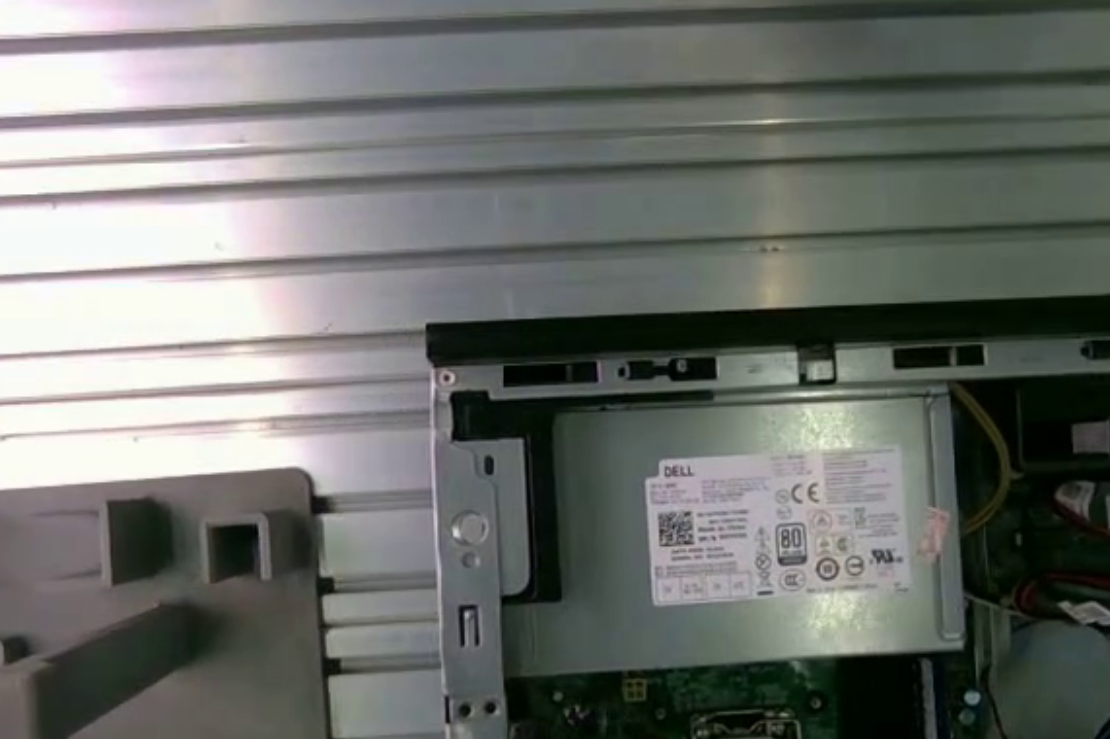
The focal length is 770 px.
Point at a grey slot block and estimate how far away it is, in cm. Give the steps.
Position in the image: (242, 545)
Edge pixels: (203, 548), (296, 545)
Apparent span = sqrt((296 - 203)**2 + (548 - 545)**2) = 93 px
True span ~ 4.4 cm
Depth = focal length * true span / apparent span = 770 * 4.4 / 93 = 36.4 cm
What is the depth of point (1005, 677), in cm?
37.6
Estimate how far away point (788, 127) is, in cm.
38.9
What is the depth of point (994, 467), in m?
0.317
